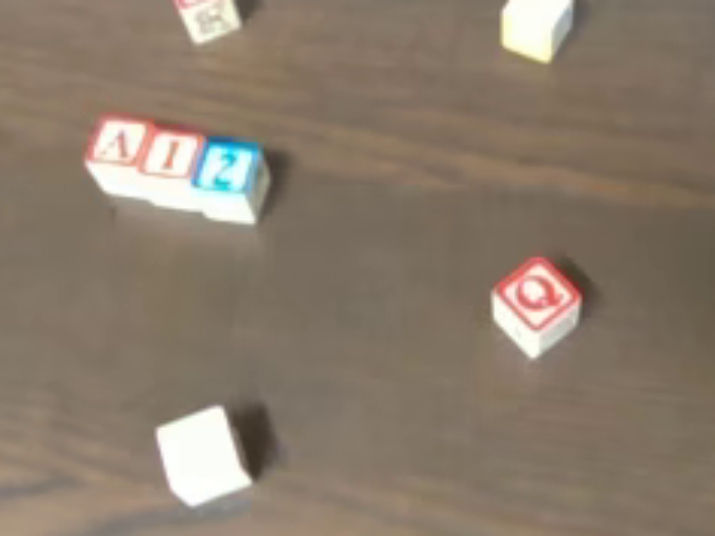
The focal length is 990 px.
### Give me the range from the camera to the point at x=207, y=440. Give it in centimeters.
44.1 centimetres

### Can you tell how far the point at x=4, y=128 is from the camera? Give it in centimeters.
57.9 centimetres

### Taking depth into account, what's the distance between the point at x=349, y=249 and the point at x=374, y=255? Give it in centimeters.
1.3 centimetres

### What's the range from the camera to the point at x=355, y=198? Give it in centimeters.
52.4 centimetres

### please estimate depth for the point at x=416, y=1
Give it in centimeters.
58.2 centimetres

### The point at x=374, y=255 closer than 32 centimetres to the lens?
Nope

